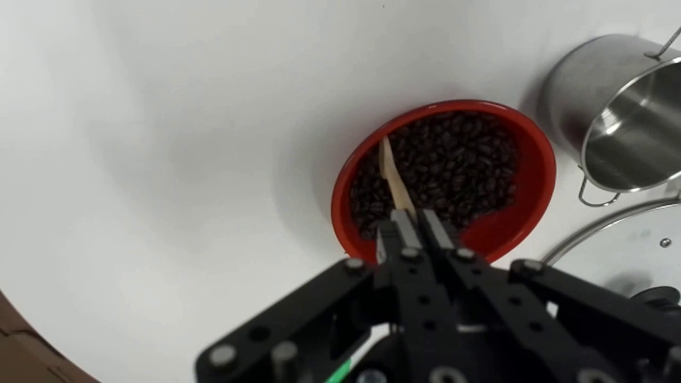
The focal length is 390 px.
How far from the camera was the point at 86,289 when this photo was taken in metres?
0.394

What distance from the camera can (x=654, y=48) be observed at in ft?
0.815

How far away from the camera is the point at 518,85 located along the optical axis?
0.970 ft

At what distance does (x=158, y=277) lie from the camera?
15.50 inches

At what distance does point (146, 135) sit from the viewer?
30.1 cm

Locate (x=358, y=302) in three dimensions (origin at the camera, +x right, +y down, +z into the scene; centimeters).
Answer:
(0.6, 3.3, 11.5)

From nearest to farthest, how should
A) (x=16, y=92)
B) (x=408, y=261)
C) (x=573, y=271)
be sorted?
(x=408, y=261), (x=16, y=92), (x=573, y=271)

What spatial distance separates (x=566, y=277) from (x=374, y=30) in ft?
0.672

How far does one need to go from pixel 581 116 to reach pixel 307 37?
187 millimetres

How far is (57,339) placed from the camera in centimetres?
43.4

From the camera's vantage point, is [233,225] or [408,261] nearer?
[408,261]

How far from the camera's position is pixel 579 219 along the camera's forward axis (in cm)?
38.0

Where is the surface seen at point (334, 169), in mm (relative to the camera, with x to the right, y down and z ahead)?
(-4, -19, 331)

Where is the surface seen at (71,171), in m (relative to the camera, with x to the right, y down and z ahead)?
(-0.215, -0.016, 0.313)

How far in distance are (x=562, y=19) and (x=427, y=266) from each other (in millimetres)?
239

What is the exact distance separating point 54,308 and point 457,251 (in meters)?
0.443

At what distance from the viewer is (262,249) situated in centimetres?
38.1

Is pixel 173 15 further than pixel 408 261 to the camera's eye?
Yes

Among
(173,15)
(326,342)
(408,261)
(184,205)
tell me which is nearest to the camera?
(326,342)

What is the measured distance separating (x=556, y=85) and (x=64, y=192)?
39.6cm

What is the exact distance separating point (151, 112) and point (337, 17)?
15.2 cm

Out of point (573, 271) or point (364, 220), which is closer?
point (364, 220)

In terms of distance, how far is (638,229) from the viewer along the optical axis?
1.270 ft
